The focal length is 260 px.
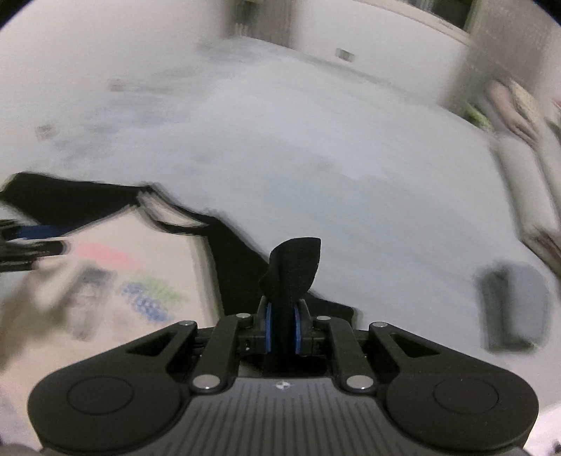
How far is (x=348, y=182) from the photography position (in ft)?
1.666

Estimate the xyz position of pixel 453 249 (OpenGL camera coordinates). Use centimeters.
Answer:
(34.2, -1.2, -44.8)

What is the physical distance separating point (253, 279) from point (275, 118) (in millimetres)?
458

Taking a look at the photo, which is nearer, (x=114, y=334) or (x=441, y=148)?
(x=114, y=334)

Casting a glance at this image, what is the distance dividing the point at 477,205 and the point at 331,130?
43.7 cm

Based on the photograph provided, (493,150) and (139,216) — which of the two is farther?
(493,150)

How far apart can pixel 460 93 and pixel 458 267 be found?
1.978 meters

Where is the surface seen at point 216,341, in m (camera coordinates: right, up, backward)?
(-0.021, -0.031, -0.077)

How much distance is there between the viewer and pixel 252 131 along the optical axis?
0.569m

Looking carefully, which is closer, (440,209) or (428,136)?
(440,209)

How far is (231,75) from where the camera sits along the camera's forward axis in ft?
2.529

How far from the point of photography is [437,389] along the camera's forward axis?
0.046 m

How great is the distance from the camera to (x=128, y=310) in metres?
0.301

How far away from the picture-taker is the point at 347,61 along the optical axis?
180.7cm

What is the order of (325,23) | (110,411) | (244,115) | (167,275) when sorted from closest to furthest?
(110,411) < (167,275) < (244,115) < (325,23)

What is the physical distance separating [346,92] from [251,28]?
1.687m

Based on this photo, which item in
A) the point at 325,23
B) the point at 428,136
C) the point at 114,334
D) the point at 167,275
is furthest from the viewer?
the point at 325,23

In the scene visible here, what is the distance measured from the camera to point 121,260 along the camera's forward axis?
0.342 metres

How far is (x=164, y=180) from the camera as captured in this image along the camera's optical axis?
44.6 cm

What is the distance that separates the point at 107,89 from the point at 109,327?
1477 millimetres

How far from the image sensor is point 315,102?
0.704 metres

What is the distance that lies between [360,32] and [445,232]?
80.83 inches

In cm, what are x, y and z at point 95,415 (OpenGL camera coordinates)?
(-3.9, -3.6, -3.4)
